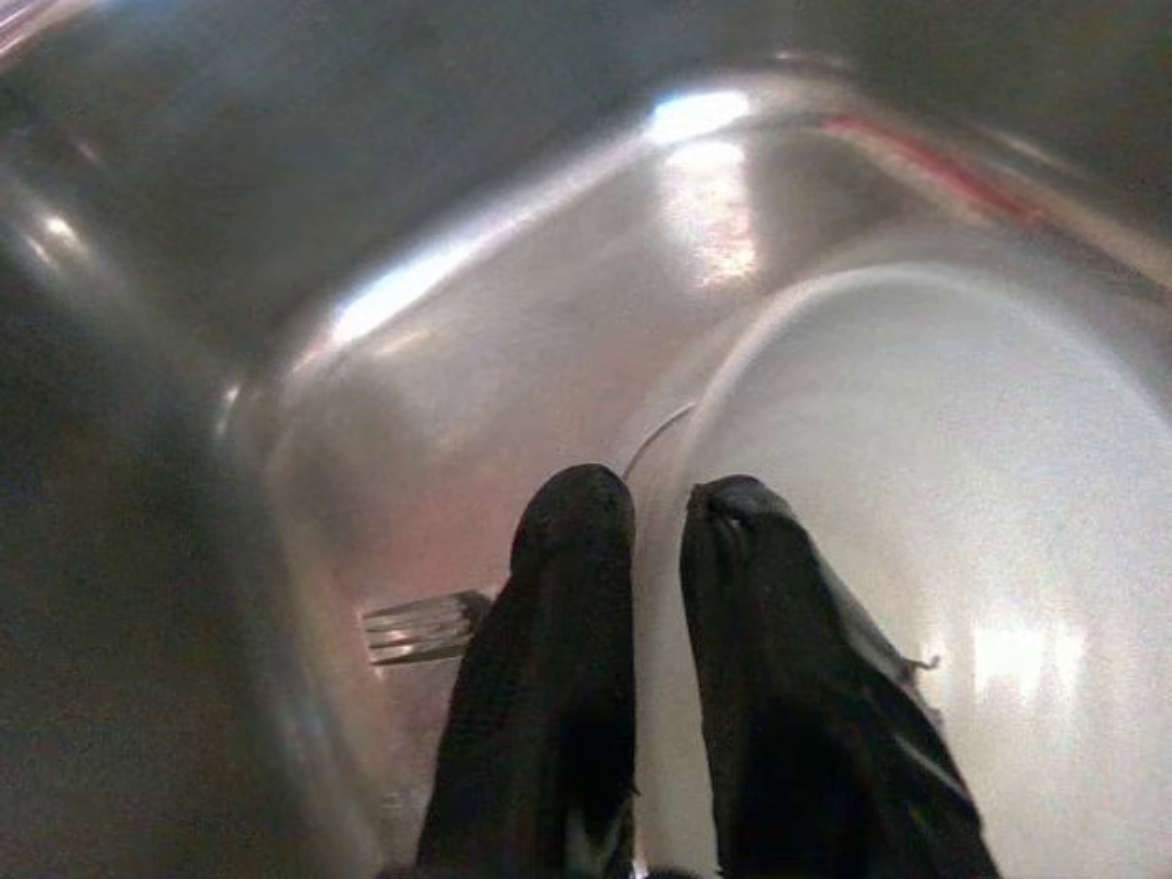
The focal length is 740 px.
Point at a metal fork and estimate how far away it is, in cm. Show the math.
Position in the image: (425, 629)
Opposite edges: (425, 599), (433, 659)
Size in pixels = √((433 - 425)² + (659 - 599)²) = 61 px
Real size ≈ 2.1 cm
Depth = focal length · real size / size in pixels = 740 · 2.1 / 61 = 25.5 cm
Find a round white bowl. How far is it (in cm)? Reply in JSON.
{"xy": [916, 552], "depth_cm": 15.4}
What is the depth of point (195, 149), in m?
0.25
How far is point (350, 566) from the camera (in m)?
0.27
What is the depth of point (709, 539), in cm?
8.4
